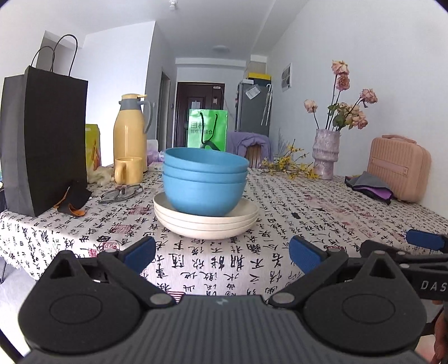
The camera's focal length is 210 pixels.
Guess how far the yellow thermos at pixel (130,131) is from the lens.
I'd estimate 71.7 centimeters.

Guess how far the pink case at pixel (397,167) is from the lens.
I'd estimate 62.6 centimeters.

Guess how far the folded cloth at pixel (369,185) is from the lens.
I'd estimate 67.6 centimeters.

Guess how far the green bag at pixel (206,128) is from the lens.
I'd estimate 89.8 centimeters.

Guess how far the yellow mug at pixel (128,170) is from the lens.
I'd estimate 61.2 centimeters.

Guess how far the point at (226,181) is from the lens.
I'd estimate 32.1 centimeters.

